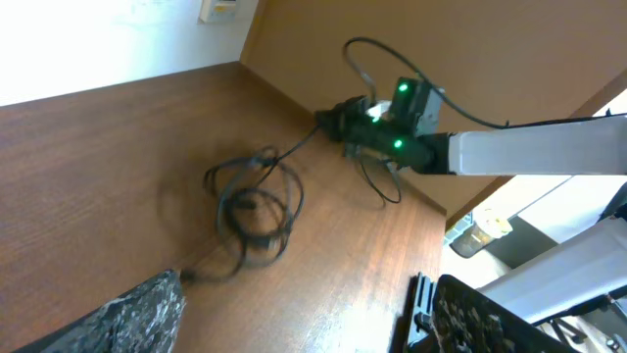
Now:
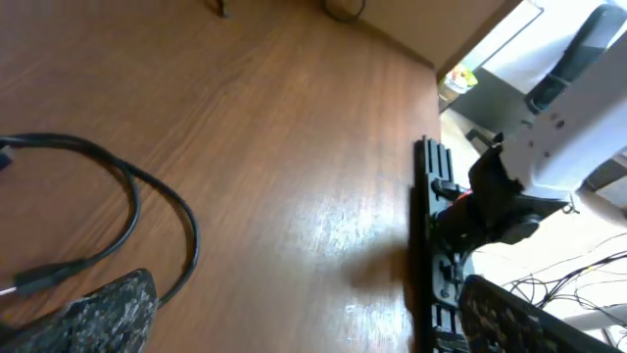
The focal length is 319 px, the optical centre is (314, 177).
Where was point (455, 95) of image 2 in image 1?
[489, 239]
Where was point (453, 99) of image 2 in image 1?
[487, 242]
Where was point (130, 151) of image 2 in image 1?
[188, 243]
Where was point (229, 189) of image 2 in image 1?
[246, 284]
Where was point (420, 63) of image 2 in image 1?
[433, 208]
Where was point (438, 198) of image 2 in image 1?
[418, 330]
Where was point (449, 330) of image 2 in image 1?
out of view
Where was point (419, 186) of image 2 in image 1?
[406, 317]
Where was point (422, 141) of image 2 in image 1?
[417, 277]
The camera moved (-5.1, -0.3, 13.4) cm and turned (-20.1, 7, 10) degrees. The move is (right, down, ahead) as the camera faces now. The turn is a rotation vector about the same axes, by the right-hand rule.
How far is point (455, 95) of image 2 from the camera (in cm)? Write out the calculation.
Match in image 1: (489, 239)
Lens distortion: small
Corrected for the turn = (489, 239) rotated by (20.1, -7, -10) degrees = (441, 99)
Disparity in x = 441 - 455 = -14 px
Pixels from centre = 441 - 314 = 127 px
Depth = (focal length * move right - pixels from centre * move ahead) / disparity = (319 * (-5.1) - 127 * 13.4) / (-14) = (-1626.9 - 1701.8) / (-14) = -3328.7 / (-14) = 237.8 cm
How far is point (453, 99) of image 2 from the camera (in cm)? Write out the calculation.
Match in image 1: (487, 242)
Lens distortion: small
Corrected for the turn = (487, 242) rotated by (20.1, -7, -10) degrees = (439, 102)
Disparity in x = 439 - 453 = -14 px
Pixels from centre = 439 - 314 = 125 px
Depth = (focal length * move right - pixels from centre * move ahead) / disparity = (319 * (-5.1) - 125 * 13.4) / (-14) = (-1626.9 - 1675) / (-14) = -3301.9 / (-14) = 235.8 cm
